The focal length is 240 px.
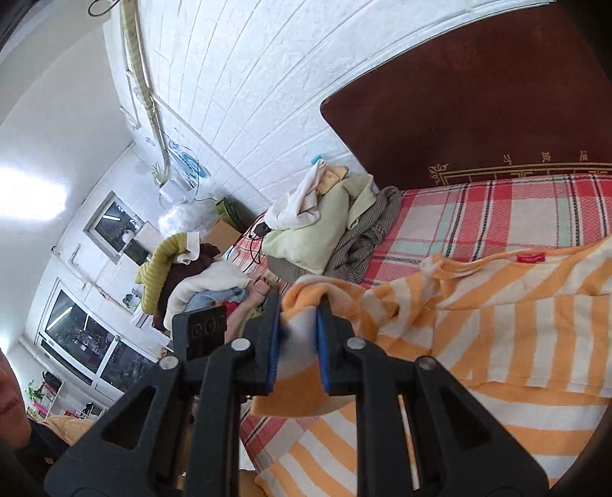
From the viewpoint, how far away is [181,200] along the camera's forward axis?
1.255 meters

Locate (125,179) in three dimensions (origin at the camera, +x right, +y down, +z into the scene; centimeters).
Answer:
(-175.8, -62.1, 188.9)

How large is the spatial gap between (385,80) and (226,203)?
1196mm

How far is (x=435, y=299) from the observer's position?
0.251 metres

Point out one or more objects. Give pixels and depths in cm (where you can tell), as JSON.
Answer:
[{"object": "orange-and-white striped cotton garment", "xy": [497, 344]}, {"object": "plaid-covered bed", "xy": [497, 214], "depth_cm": 23.9}]

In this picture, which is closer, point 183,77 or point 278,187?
point 183,77

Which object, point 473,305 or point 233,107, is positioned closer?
point 473,305

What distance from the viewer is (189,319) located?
0.805 ft

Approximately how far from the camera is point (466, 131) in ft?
0.854

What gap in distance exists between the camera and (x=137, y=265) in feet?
6.552

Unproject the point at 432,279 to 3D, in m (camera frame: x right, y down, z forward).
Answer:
(0.168, 0.049, 0.258)

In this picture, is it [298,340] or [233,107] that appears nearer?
[298,340]

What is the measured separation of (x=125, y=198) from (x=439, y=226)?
256.5 centimetres

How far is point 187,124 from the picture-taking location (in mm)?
870

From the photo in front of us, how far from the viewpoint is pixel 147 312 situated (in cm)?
42.8

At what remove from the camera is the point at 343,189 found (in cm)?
38.6

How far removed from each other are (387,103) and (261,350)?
1.292ft

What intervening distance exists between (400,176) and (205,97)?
0.641 m
